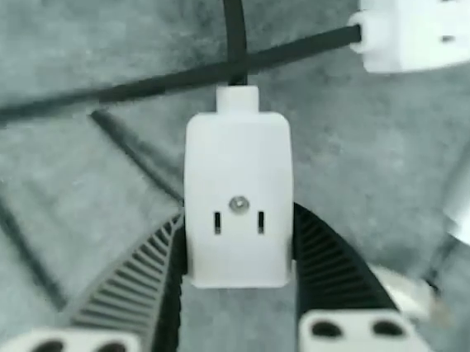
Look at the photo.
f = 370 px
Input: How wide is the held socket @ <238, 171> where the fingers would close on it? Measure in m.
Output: 0.031 m
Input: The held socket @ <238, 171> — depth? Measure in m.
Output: 0.107 m
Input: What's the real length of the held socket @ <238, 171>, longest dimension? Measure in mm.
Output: 59 mm
